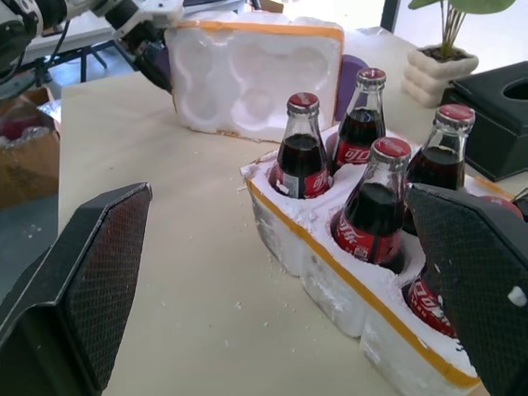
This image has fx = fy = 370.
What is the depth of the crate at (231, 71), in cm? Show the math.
Physical span: about 24.1 cm
Edges: (170, 63), (336, 86)
Span in pixels = sqrt((336 - 170)^2 + (86 - 63)^2) = 168 px
Distance = focal length * physical span / span in pixels = 370 * 24.1 / 168 = 53.1 cm
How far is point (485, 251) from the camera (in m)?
0.069
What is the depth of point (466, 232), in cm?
7.6
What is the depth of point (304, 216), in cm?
31.9
